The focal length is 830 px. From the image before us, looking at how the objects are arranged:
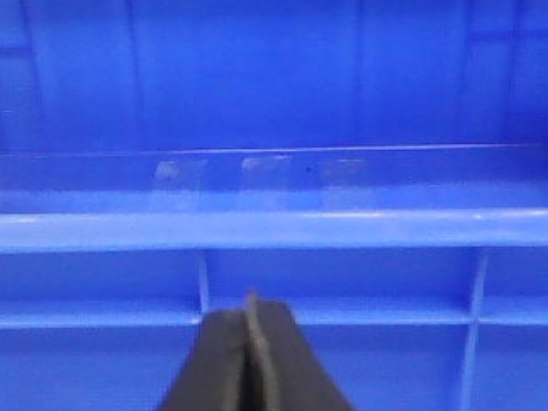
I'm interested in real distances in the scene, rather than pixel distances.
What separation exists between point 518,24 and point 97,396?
1.207 ft

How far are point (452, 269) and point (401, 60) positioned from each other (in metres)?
0.321

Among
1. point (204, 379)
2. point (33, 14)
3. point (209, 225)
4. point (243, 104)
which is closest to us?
point (204, 379)

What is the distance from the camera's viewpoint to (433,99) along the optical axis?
1.739 feet

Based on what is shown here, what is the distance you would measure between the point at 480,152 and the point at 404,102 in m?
0.059

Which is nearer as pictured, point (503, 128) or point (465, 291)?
point (465, 291)

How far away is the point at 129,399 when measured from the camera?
9.34 inches

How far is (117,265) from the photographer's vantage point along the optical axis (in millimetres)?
211

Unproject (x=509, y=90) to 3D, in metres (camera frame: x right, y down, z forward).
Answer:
(0.147, -0.072, 0.527)

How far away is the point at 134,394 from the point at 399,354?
7.4 centimetres

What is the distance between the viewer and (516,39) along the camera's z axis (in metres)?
0.509

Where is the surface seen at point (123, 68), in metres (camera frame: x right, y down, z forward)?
(-0.095, -0.085, 0.515)

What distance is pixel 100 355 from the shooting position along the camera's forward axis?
228 mm

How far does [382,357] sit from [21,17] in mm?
359

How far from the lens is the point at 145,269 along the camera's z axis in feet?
0.694

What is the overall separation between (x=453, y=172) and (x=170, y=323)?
0.341 metres

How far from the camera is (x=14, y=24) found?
0.499 meters

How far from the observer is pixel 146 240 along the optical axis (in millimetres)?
202

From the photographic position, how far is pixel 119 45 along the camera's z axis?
50.6 centimetres

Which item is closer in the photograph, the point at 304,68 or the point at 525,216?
the point at 525,216

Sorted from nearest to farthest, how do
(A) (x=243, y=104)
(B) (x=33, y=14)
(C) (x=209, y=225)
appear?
1. (C) (x=209, y=225)
2. (B) (x=33, y=14)
3. (A) (x=243, y=104)

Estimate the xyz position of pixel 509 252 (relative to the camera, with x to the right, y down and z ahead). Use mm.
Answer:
(57, 11, 210)

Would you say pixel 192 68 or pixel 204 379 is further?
pixel 192 68
